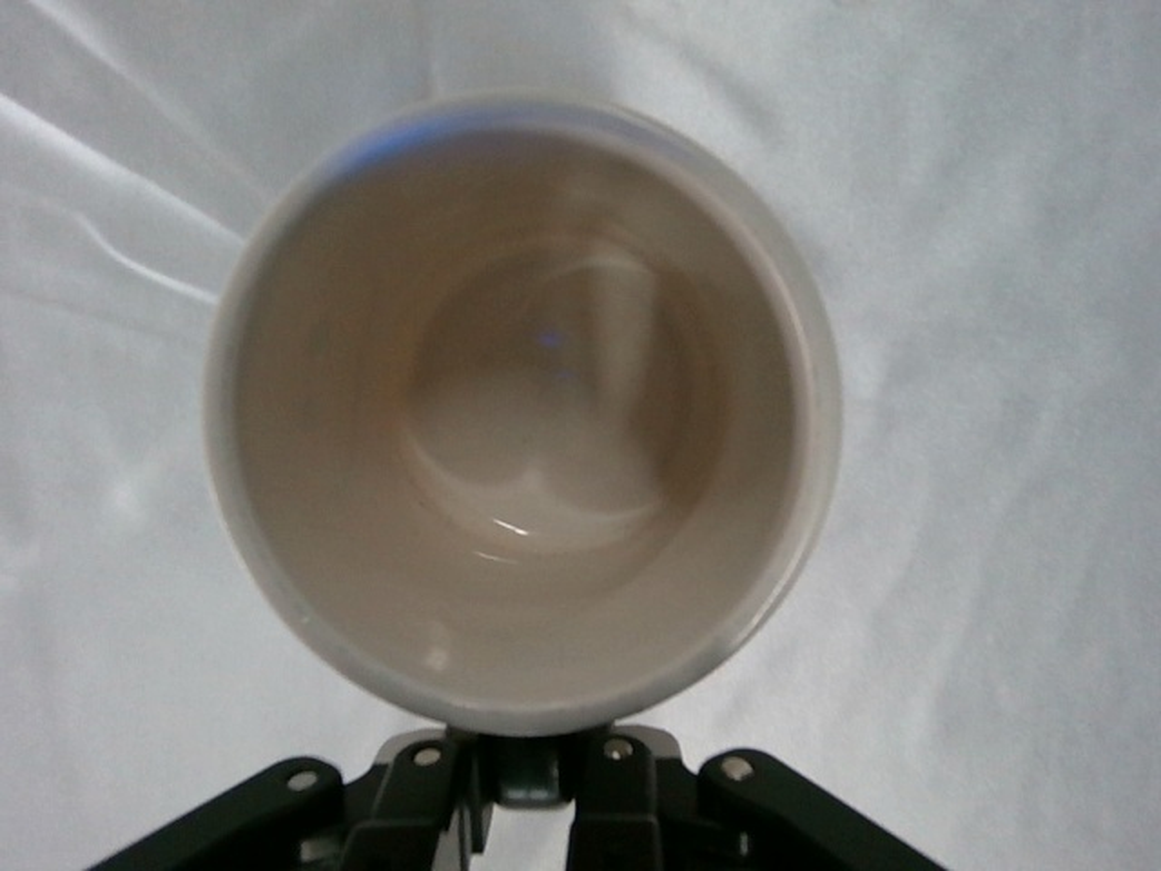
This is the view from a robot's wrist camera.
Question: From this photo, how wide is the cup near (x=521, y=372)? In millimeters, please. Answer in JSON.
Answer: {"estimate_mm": 98}

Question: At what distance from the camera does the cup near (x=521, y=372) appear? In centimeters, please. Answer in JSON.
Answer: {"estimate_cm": 18.0}

